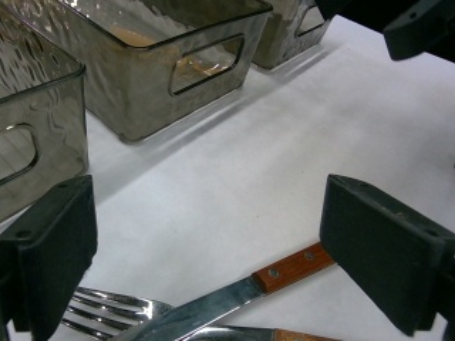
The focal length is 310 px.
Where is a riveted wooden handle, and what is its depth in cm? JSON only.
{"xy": [312, 259], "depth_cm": 17.7}
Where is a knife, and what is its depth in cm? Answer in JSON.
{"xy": [198, 313], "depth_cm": 15.1}
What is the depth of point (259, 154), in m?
0.25
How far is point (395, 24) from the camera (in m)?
0.14
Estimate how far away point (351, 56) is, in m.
0.41
